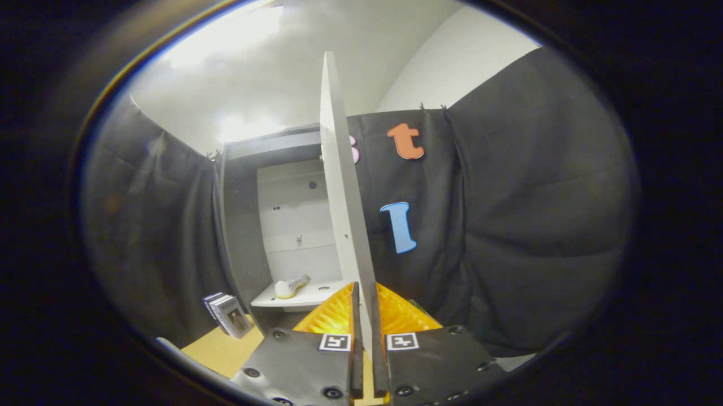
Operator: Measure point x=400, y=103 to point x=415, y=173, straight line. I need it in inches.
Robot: 43.7 inches
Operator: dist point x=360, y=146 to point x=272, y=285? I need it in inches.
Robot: 36.4 inches
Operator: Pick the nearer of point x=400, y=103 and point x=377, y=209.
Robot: Point x=377, y=209
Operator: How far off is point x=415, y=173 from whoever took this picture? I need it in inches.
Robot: 37.6 inches
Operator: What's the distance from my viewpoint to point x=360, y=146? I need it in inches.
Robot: 39.3 inches
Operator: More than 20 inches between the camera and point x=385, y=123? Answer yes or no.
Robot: Yes
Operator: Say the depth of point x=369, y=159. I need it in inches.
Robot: 38.8 inches
